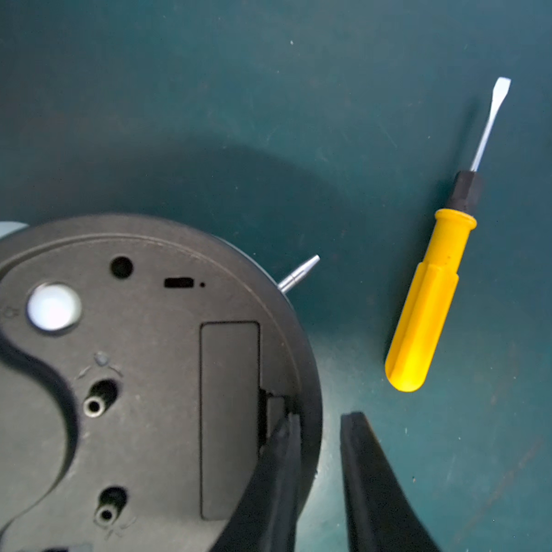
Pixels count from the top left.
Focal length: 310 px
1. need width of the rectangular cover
1.8cm
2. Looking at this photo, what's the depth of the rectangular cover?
9.3cm
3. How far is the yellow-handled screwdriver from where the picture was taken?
14.4cm
